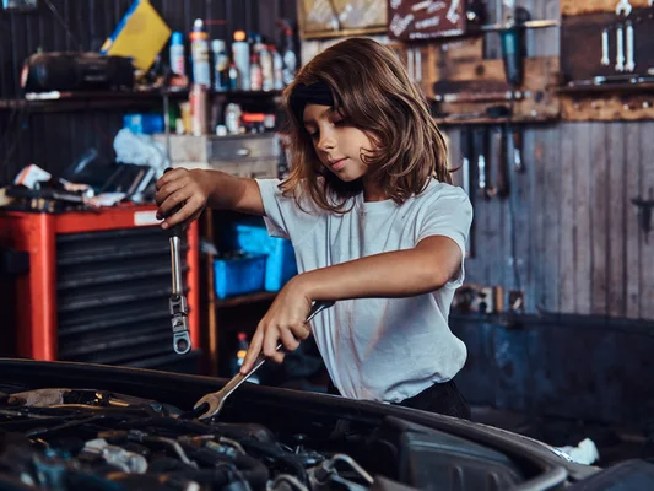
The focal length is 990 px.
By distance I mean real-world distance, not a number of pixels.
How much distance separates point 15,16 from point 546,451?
3.77m

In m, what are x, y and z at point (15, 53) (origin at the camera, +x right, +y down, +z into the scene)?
(-1.40, -0.86, 4.46)

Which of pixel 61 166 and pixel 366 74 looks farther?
pixel 61 166

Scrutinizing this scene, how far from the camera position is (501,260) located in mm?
4917

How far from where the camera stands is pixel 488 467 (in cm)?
126

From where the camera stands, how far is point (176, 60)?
16.2 ft

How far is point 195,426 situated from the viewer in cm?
143

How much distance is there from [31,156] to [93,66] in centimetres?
55

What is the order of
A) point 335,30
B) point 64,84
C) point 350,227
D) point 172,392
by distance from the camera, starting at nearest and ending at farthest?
point 172,392
point 350,227
point 64,84
point 335,30

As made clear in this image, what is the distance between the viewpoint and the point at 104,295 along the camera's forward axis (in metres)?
4.07

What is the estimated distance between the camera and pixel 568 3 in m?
4.52

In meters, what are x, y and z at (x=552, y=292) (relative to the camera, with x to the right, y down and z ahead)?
(1.09, 0.23, 4.79)

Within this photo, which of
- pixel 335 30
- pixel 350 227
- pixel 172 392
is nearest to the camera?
pixel 172 392

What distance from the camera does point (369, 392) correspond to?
190cm

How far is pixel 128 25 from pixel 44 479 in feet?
13.1

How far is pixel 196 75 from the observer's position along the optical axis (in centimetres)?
494

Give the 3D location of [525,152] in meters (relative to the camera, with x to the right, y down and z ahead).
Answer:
(0.96, -0.45, 4.81)

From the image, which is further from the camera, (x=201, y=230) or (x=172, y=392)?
(x=201, y=230)

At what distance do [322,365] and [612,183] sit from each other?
1631 mm

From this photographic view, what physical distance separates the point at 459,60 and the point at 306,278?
3.67 m

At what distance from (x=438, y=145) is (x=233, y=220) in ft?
10.0

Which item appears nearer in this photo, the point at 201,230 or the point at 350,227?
the point at 350,227

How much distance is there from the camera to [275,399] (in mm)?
1561
